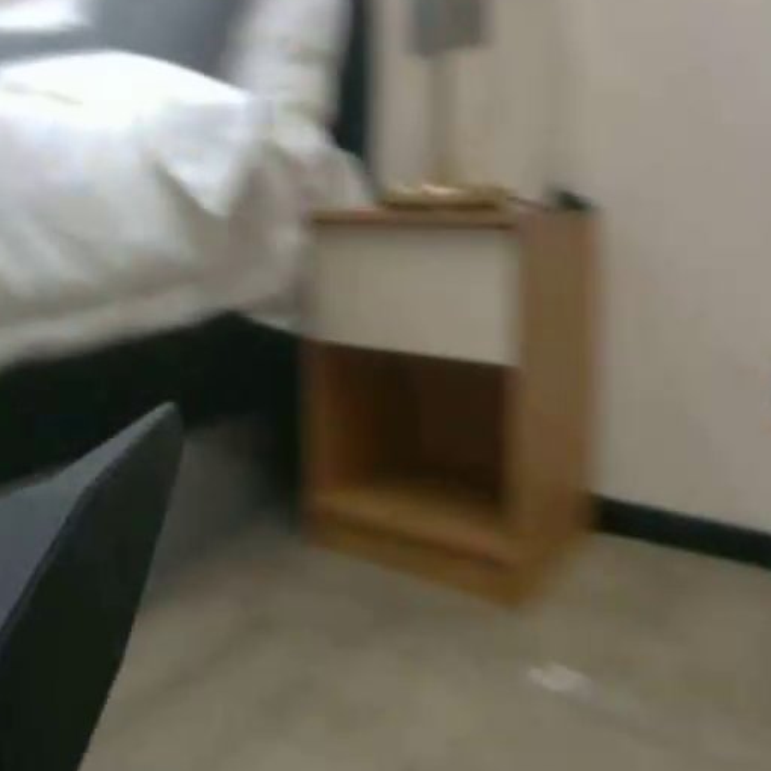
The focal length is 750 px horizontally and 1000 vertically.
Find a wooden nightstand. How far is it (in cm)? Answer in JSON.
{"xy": [449, 319], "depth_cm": 109.8}
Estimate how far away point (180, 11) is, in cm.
131.0
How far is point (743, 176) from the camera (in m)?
1.18
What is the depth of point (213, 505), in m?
1.26
